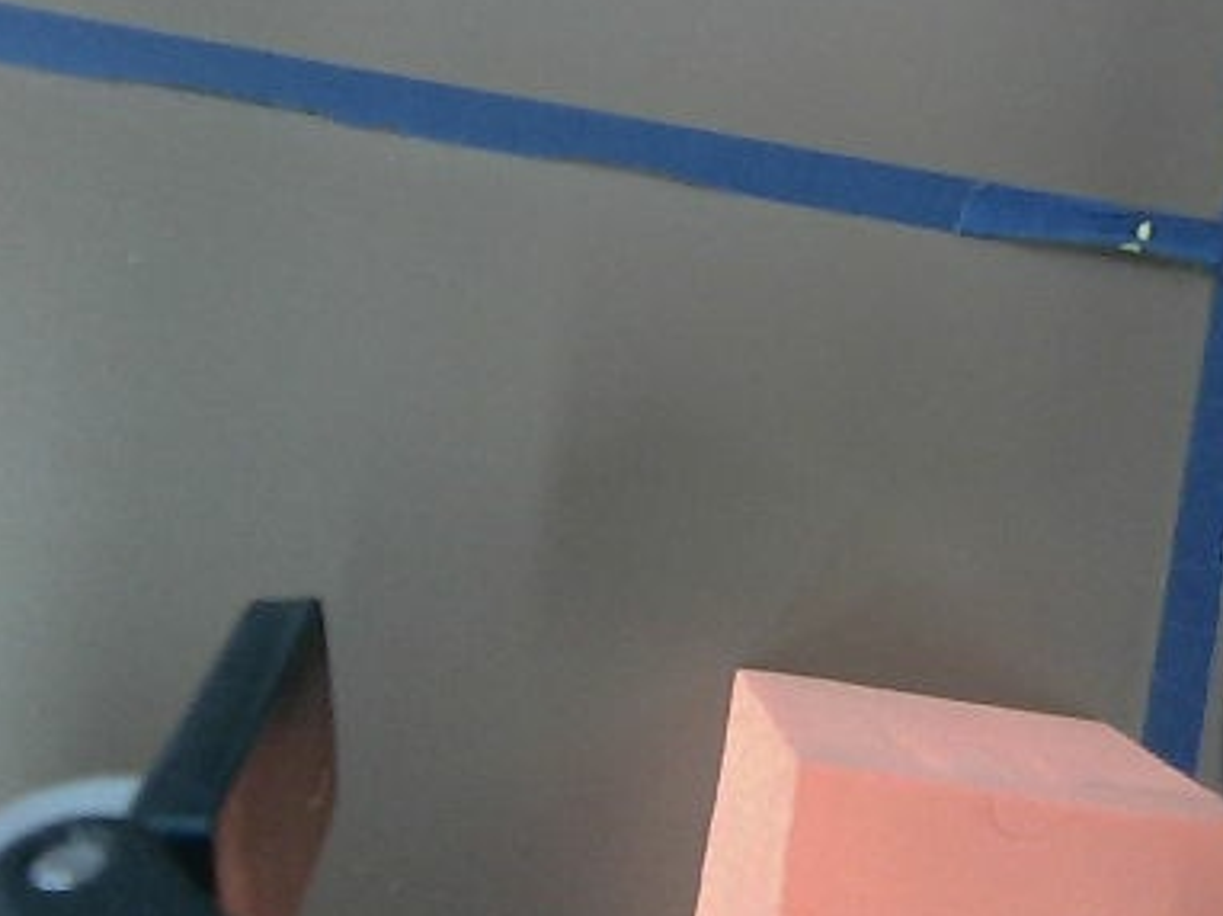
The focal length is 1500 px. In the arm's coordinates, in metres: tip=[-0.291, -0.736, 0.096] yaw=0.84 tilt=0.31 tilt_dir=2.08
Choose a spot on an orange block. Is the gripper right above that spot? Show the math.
Orange block: at (942, 879)
Going straight down, the gripper lands at: (694, 567)
Offset right in the picture ≈ 0.024 m
Offset up in the picture ≈ -0.033 m
Picture right, in the arm's axes = (cos(yaw), sin(yaw)) = (cos(0.84), sin(0.84)) = (0.667, 0.745)
Picture up, in the arm's axes = (-sin(yaw), cos(yaw)) = (-0.745, 0.667)
Move = offset right * picture right + offset up * picture up = 0.024 * (0.667, 0.745) + (-0.033) * (-0.745, 0.667) = (0.041, -0.004) m
Goal = tip + move = (-0.291, -0.736) + (0.041, -0.004) = (-0.250, -0.740) m
Distance to move = sqrt(0.041^2 + (-0.004)^2) = 0.041 m
Lined up (within 0.02 m)? 0.041 >= 0.02, so no
